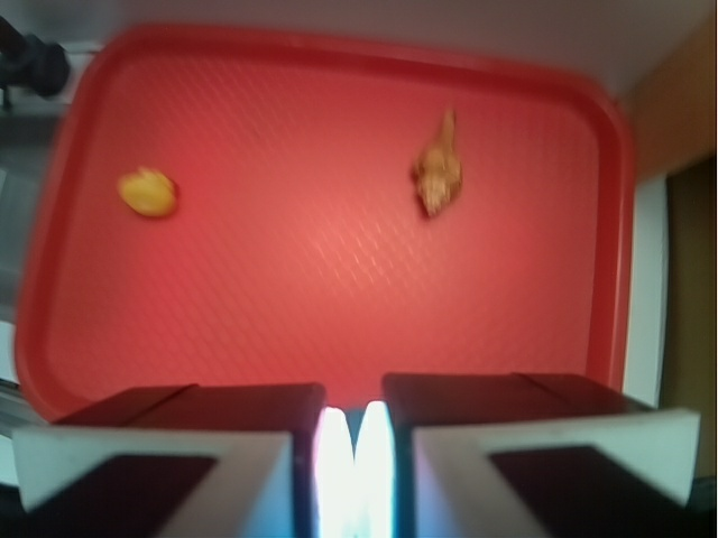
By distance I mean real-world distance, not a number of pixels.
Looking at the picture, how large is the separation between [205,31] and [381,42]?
13.8 cm

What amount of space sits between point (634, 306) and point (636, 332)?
1.9 cm

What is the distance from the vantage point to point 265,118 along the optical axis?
0.277 metres

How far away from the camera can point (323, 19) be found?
0.267 m

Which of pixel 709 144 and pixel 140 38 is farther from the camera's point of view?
pixel 140 38

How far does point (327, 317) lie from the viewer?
261mm

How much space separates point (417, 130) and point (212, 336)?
0.213 m

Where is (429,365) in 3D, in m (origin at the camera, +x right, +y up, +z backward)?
(0.061, -0.064, -0.256)

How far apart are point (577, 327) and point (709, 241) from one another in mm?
106

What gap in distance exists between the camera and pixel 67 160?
271 millimetres

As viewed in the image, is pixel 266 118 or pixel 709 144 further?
pixel 266 118

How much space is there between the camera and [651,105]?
0.784ft

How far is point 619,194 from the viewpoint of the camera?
0.254m

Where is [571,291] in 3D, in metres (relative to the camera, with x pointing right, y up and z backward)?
(0.168, -0.013, -0.263)

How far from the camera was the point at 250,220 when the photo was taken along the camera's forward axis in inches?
10.58

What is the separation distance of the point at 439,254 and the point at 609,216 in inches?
5.06

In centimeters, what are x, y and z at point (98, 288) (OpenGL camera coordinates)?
(-17.9, -1.1, -26.5)

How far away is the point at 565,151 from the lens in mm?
273

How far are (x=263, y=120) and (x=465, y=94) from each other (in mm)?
156

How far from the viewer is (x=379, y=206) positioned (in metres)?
0.269
